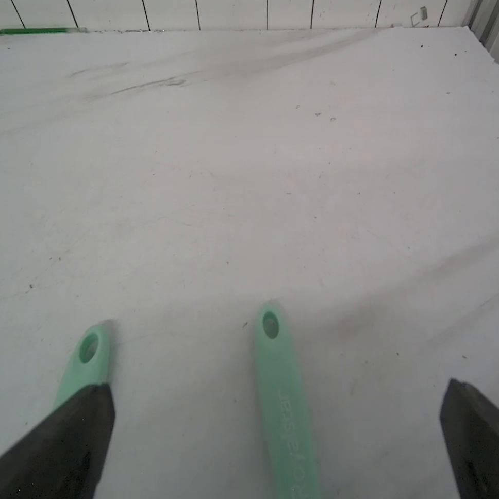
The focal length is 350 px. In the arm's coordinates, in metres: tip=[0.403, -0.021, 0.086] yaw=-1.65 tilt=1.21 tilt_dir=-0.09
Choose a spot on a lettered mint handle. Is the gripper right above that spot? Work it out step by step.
Lettered mint handle: at (289, 431)
Spot straight below the gripper: (271, 450)
Error right in the picture ≈ 0.007 m
Error up in the picture ≈ 0.006 m
Picture right, in the arm's axes = (cos(yaw), sin(yaw)) = (cos(-1.65), sin(-1.65)) = (-0.079, -0.997)
Picture up, in the arm's axes = (-sin(yaw), cos(yaw)) = (0.997, -0.079)
Move = error right * picture right + error up * picture up = 0.007 * (-0.079, -0.997) + 0.006 * (0.997, -0.079) = (0.005, -0.007) m
New position = tip + move = (0.403, -0.021) + (0.005, -0.007) = (0.408, -0.028) m
Distance to move = sqrt(0.005^2 + (-0.007)^2) = 0.009 m
Lined up (within 0.02 m)? 0.009 < 0.02, so yes
